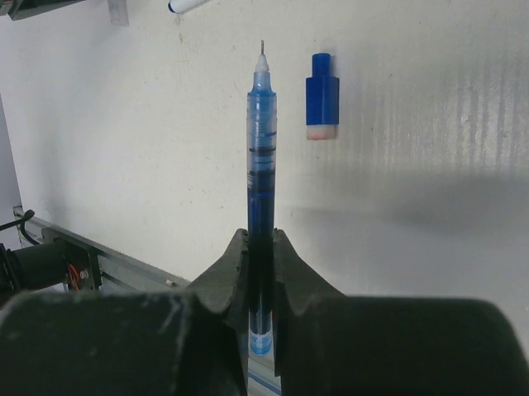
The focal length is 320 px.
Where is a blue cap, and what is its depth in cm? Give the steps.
Pixel: (322, 86)
Edge pixels: (322, 54), (322, 124)
Span in the image = 124 - 54 = 70 px
Physical span ~ 3.3 cm
Depth = focal length * physical span / span in the image = 320 * 3.3 / 70 = 15.1 cm
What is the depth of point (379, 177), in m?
0.152
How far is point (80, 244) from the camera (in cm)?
42.7
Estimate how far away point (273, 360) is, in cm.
22.3
